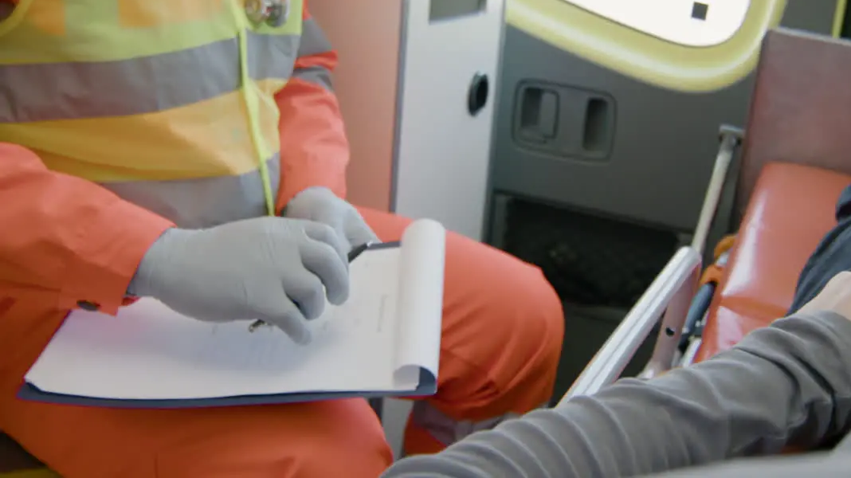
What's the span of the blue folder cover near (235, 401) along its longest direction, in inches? 11.8
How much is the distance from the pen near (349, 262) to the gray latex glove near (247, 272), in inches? 4.8
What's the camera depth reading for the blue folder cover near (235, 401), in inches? 35.6
